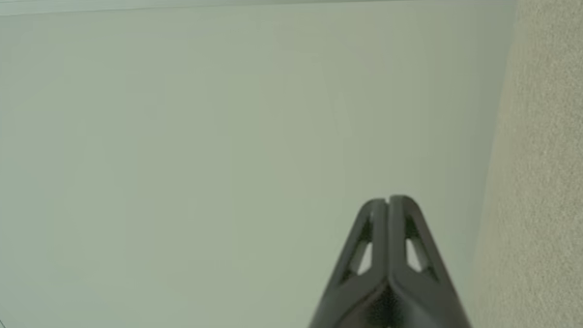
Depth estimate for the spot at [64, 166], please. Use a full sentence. The camera sees the spot at [64, 166] at a depth of 25.9 inches.
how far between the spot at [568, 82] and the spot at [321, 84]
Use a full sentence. The estimated distance from the spot at [321, 84] to the spot at [568, 82] is 15.3 inches.
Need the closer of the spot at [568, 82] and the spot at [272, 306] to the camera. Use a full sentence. In the comparison between the spot at [568, 82] and the spot at [272, 306], the closer to the camera is the spot at [568, 82].
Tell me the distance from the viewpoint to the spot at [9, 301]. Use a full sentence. The camera depth at the spot at [9, 301] is 31.0 inches.
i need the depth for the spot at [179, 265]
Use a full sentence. The spot at [179, 265] is at a depth of 28.3 inches.
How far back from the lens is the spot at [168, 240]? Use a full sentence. Relative to the camera, the spot at [168, 240] sits at a depth of 27.2 inches.
